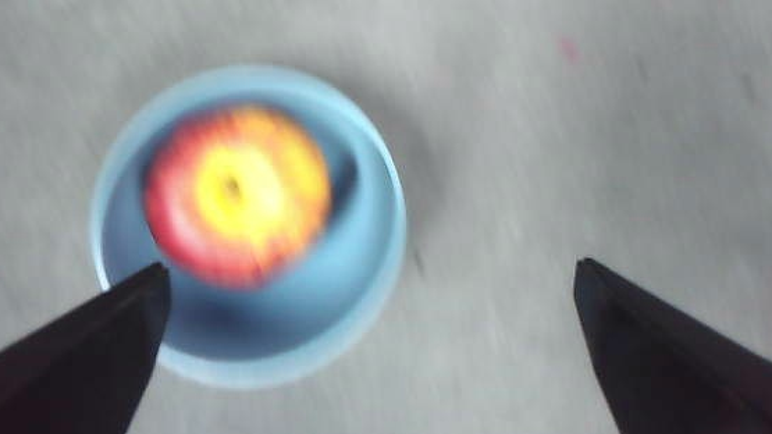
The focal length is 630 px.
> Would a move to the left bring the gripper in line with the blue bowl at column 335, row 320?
Yes
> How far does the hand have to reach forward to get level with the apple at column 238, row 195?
10.7 cm
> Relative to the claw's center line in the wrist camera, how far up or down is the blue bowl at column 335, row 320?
Down by 8.6 cm
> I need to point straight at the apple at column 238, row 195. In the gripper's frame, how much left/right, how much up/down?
Left by 5.1 cm / down by 3.6 cm
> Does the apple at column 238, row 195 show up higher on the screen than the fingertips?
Yes
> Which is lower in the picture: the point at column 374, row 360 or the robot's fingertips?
The point at column 374, row 360
